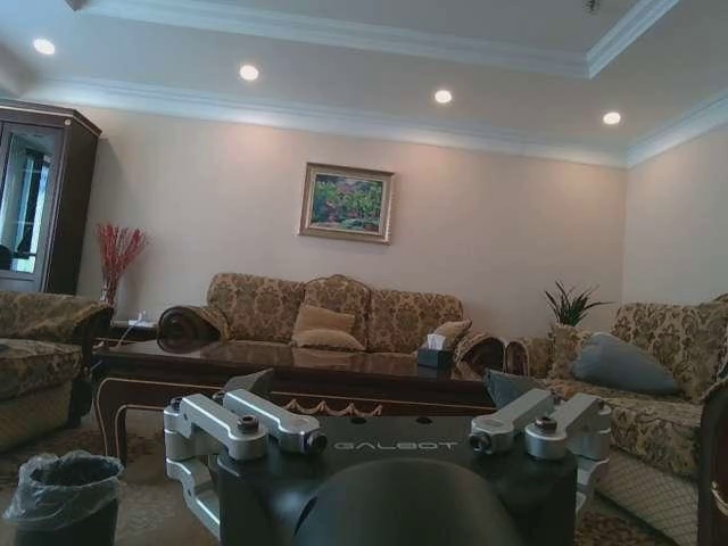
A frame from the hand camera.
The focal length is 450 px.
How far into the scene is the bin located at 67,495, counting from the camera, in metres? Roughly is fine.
1.03 m

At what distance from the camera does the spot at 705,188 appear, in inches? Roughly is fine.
129 in

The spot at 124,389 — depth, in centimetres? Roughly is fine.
163 cm

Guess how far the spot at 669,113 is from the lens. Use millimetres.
3512 mm

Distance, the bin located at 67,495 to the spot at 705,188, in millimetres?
4123 mm

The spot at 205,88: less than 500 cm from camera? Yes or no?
Yes

